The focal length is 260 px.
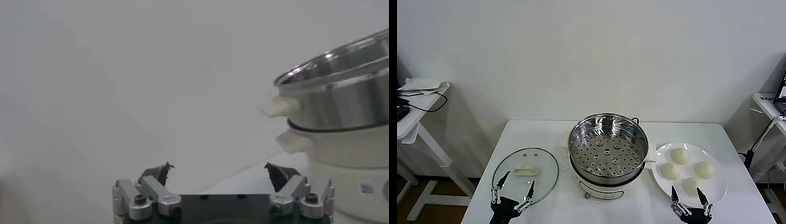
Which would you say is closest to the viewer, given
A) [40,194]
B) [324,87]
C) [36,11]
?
[324,87]

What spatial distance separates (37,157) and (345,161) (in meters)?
0.665

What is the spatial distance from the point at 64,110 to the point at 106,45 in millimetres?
188

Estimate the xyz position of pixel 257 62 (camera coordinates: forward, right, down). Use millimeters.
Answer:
(676, 167, -132)

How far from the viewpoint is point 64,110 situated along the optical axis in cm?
63.8

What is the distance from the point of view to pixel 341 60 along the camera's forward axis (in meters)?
0.497

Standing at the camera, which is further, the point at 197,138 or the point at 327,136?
the point at 197,138

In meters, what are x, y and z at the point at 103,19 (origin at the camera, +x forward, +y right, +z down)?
(0.619, -0.215, -0.219)

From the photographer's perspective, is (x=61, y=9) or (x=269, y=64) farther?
(x=269, y=64)

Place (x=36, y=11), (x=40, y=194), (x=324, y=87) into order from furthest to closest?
(x=40, y=194)
(x=36, y=11)
(x=324, y=87)

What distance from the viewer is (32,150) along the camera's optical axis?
64.4 cm

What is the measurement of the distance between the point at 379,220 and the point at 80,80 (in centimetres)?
63.8

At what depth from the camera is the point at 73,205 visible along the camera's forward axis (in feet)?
2.218

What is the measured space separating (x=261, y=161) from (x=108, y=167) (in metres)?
0.404

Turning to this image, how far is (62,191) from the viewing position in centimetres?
66.8

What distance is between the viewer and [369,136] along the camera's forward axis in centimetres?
29.5

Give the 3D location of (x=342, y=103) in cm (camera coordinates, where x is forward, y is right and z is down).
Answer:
(30.2, 17.7, -1.0)

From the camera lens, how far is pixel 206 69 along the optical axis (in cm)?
66.3

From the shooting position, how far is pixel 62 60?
2.041 feet

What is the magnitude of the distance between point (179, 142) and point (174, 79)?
0.537 feet

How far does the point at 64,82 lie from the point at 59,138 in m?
0.138

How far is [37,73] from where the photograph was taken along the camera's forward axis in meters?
0.620
